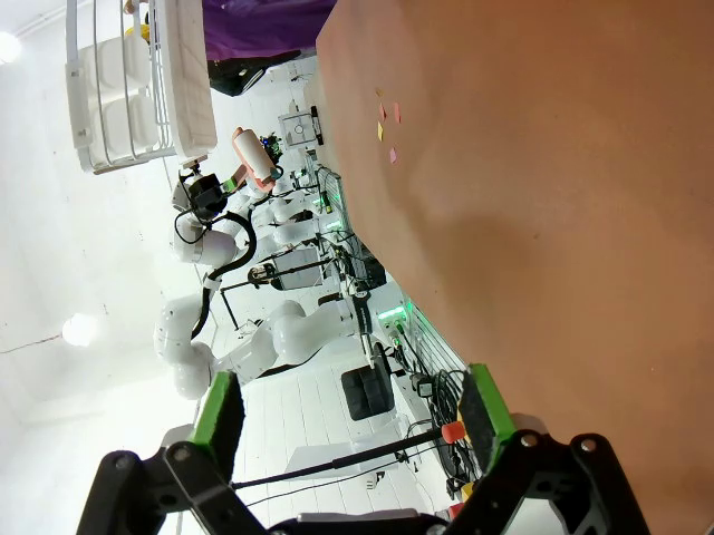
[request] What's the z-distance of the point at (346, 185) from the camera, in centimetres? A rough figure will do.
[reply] Approx. 118cm
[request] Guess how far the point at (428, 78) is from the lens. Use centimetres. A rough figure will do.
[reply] Approx. 43cm
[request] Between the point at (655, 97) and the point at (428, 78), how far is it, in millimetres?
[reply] Approx. 313mm
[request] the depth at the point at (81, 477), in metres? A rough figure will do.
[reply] Approx. 2.70m
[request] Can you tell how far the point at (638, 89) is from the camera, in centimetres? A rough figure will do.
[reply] Approx. 16cm
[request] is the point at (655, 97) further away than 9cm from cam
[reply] Yes
